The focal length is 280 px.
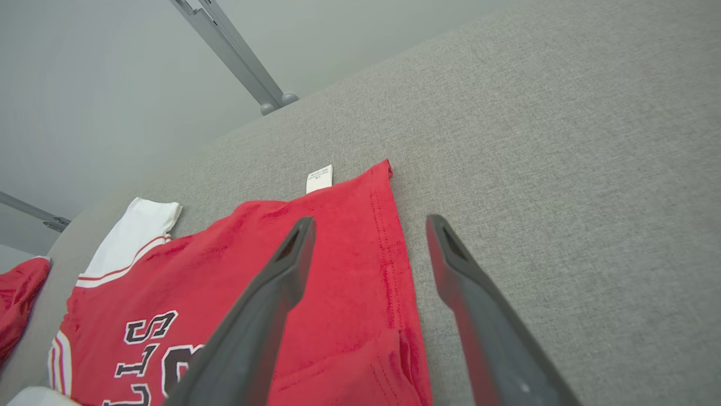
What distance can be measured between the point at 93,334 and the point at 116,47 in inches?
23.95

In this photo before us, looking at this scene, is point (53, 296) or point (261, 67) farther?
point (261, 67)

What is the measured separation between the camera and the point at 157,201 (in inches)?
15.52

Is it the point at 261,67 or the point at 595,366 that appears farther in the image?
the point at 261,67

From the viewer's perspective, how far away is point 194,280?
0.261 m

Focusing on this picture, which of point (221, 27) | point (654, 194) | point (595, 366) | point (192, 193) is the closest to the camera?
point (595, 366)

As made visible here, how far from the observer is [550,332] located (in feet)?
0.483

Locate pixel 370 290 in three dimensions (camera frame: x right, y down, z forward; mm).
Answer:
(6, 61, 191)

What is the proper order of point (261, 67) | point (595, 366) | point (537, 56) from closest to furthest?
point (595, 366)
point (537, 56)
point (261, 67)

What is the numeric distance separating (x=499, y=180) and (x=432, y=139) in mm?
70

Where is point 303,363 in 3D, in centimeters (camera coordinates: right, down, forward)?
(-3.9, 10.9, 18.5)

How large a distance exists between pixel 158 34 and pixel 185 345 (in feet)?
2.115

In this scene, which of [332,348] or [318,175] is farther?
[318,175]

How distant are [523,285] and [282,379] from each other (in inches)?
6.47

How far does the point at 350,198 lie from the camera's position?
9.21 inches

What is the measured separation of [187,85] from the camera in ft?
2.168

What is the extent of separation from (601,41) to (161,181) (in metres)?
0.575

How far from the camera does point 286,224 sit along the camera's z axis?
24.8 centimetres

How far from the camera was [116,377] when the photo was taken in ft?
0.801

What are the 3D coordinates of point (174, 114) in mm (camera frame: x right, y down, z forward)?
(-491, -230, 717)

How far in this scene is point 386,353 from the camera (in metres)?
0.150

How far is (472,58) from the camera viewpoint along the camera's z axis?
0.960ft

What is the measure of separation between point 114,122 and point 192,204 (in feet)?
2.048
